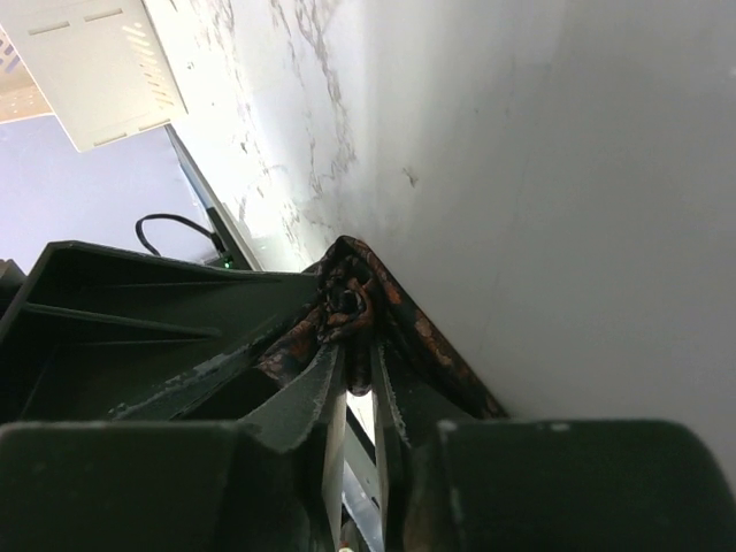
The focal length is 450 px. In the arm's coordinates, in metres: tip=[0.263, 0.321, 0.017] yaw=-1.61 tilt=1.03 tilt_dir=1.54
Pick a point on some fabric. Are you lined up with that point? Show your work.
Fabric: pixel (361, 301)
Spot straight below the gripper: (387, 325)
Gap right in the picture ≈ 0.001 m
Gap up in the picture ≈ 0.022 m
Picture right, in the arm's axes = (cos(yaw), sin(yaw)) = (cos(-1.61), sin(-1.61)) = (-0.039, -0.999)
Picture up, in the arm's axes = (-sin(yaw), cos(yaw)) = (0.999, -0.039)
Move = gap right * picture right + gap up * picture up = 0.001 * (-0.039, -0.999) + 0.022 * (0.999, -0.039) = (0.022, -0.002) m
New position = tip + move = (0.263, 0.321) + (0.022, -0.002) = (0.285, 0.319) m
Length of the move = sqrt(0.022^2 + (-0.002)^2) = 0.022 m
Lined up (within 0.02 m)? 0.022 >= 0.02, so no
